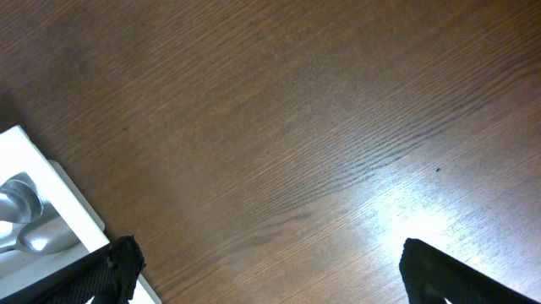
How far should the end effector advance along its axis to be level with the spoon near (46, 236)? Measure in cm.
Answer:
12.0 cm
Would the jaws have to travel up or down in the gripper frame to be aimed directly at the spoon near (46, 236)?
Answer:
down
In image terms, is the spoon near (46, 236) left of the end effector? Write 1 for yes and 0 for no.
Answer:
1
